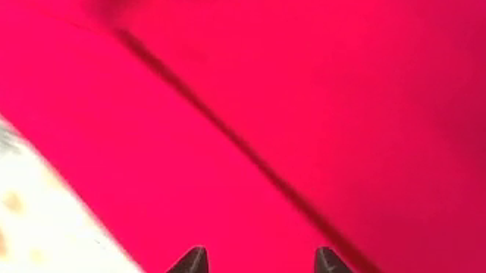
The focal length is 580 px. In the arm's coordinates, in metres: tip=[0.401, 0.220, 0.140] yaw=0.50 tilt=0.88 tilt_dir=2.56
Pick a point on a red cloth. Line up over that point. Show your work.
Red cloth: pixel (360, 104)
Going straight down, the gripper lands at: (398, 201)
Error right in the image ≈ -0.017 m
Error up in the image ≈ 0.041 m
Image right, in the arm's axes = (cos(yaw), sin(yaw)) = (cos(0.50), sin(0.50)) = (0.878, 0.479)
Image up, in the arm's axes = (-sin(yaw), cos(yaw)) = (-0.479, 0.878)
Move = error right × image right + error up × image up = -0.017 × (0.878, 0.479) + 0.041 × (-0.479, 0.878) = (-0.035, 0.028) m
Target = tip + move = (0.401, 0.220) + (-0.035, 0.028) = (0.366, 0.248) m
Length of the move = √((-0.035)² + 0.028²) = 0.045 m
Already lined up (within 0.02 m)? 0.045 ≥ 0.02, so no
